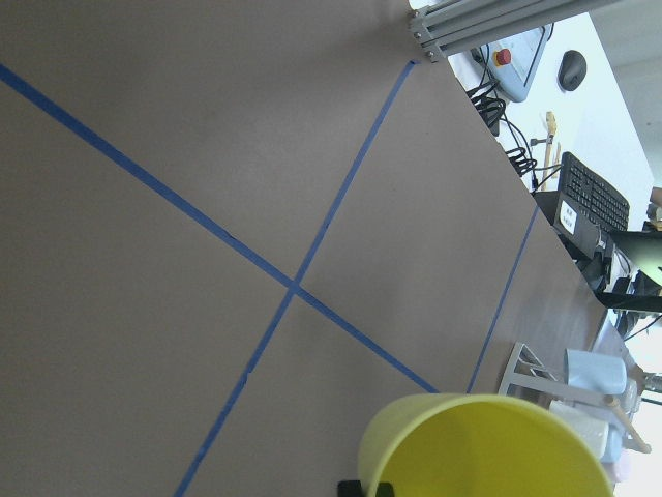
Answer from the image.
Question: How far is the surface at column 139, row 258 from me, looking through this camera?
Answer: 41.6 cm or so.

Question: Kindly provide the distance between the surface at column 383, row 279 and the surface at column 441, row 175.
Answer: Straight line: 18.5 cm.

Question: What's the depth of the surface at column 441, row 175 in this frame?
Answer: Depth: 69.1 cm.

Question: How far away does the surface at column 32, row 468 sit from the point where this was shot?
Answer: Roughly 36.9 cm from the viewpoint.

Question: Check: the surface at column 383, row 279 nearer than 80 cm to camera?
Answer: Yes.

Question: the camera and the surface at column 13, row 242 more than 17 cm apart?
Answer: Yes.

